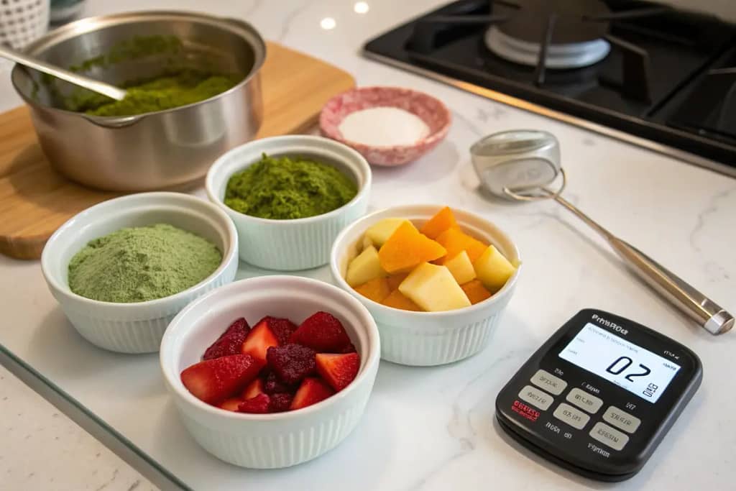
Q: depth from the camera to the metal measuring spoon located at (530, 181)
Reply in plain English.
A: Seen from the camera, the metal measuring spoon located at (530, 181) lies at a depth of 63.6 cm.
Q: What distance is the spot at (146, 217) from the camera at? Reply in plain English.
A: The estimated depth of the spot at (146, 217) from the camera is 58.3 cm.
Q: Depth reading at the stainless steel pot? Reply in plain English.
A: In camera coordinates, the stainless steel pot has a depth of 59.5 cm.
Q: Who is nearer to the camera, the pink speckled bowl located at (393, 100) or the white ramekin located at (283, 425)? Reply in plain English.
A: Weighing the pink speckled bowl located at (393, 100) against the white ramekin located at (283, 425) for camera distance, the nearer is the white ramekin.
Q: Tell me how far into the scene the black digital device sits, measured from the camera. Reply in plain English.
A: The black digital device sits 49.4 cm from the camera.
